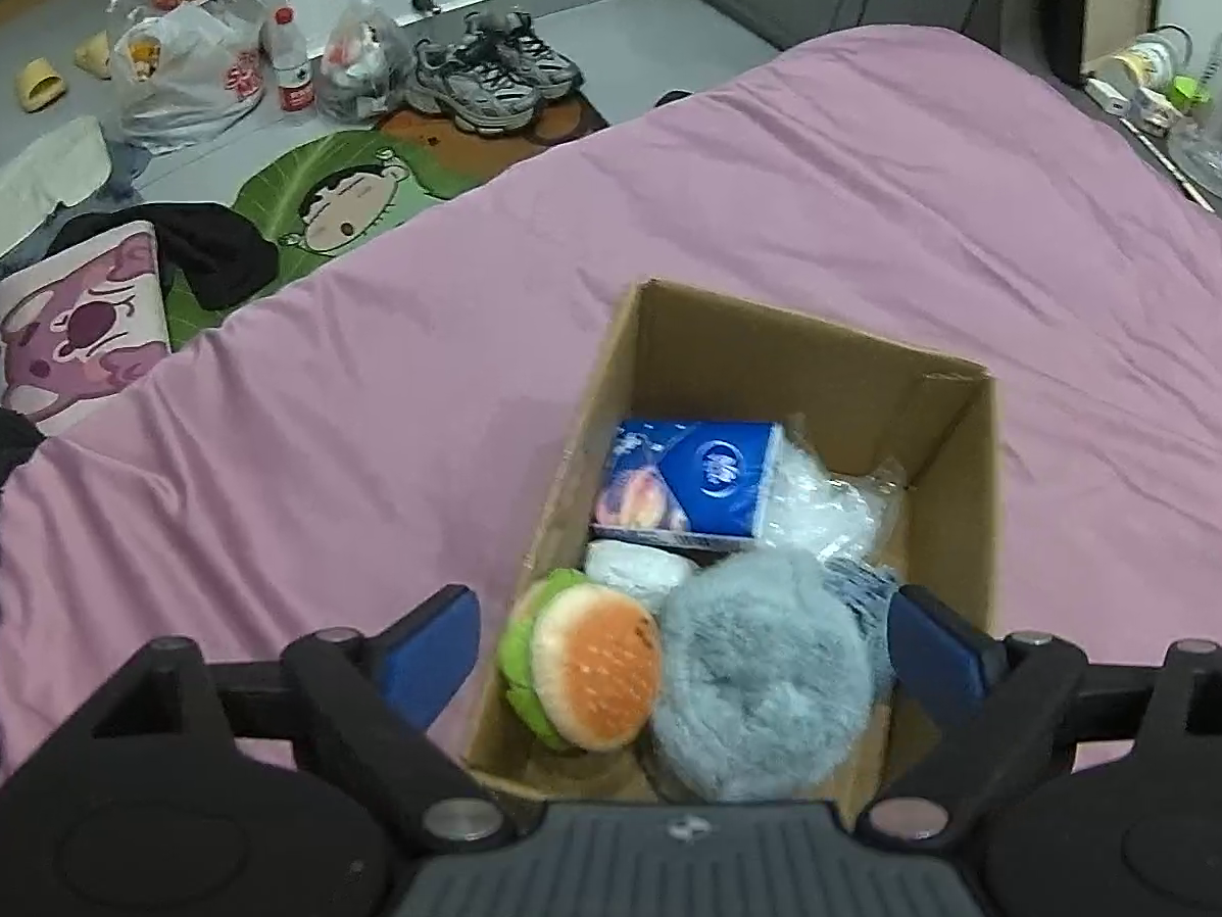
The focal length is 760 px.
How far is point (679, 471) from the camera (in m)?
0.30
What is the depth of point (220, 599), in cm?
27.6
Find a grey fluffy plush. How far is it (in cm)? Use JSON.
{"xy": [765, 668], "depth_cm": 23.8}
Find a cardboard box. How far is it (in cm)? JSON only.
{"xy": [691, 354], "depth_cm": 32.3}
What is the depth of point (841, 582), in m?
0.28
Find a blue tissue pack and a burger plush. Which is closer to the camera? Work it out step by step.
Blue tissue pack: at (680, 483), depth: about 29.7 cm
Burger plush: at (578, 654), depth: about 20.3 cm
Comparison: 20.3 < 29.7
Closer to the camera: burger plush
